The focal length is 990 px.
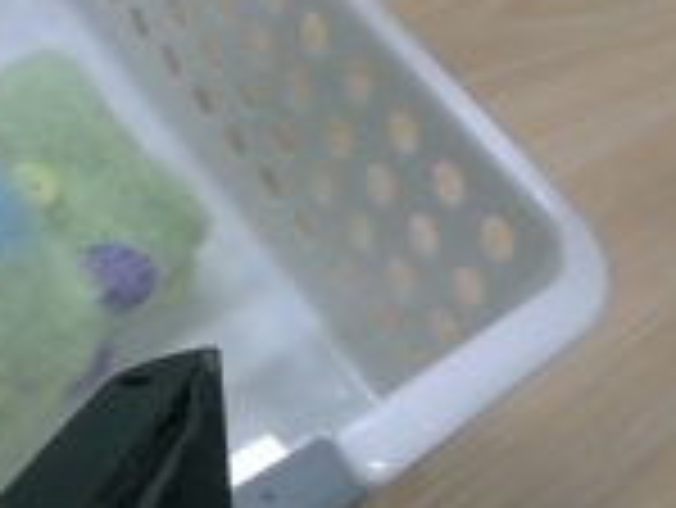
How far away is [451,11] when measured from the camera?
34.1 centimetres

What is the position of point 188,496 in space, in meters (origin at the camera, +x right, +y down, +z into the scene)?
(-0.013, 0.021, 0.085)

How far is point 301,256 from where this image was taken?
0.818 ft

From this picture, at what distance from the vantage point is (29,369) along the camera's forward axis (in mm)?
181

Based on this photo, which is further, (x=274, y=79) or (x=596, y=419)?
(x=596, y=419)

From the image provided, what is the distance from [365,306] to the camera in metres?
0.233

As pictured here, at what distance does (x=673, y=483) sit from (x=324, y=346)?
3.82 inches

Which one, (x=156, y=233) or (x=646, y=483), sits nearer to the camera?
(x=156, y=233)

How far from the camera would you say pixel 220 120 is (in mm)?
257

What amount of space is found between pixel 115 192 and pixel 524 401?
11.2cm

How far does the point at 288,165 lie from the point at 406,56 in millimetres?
54

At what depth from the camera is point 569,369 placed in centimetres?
25.9

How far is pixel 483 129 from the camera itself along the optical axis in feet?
0.608

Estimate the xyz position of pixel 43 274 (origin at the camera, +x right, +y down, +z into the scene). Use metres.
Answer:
(-0.054, 0.004, 0.191)

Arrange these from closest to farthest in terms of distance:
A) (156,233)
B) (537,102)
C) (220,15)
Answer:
(156,233), (220,15), (537,102)

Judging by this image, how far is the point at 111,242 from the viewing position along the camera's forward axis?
0.212m

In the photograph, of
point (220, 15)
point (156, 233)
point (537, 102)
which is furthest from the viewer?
point (537, 102)

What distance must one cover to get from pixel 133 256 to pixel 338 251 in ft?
0.163

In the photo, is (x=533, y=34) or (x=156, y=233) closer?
(x=156, y=233)

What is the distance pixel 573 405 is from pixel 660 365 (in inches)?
1.30

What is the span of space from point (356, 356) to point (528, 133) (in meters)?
0.109

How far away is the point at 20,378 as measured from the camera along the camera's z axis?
0.179 metres

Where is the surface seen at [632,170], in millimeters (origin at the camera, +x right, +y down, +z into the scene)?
(96, -27, 313)
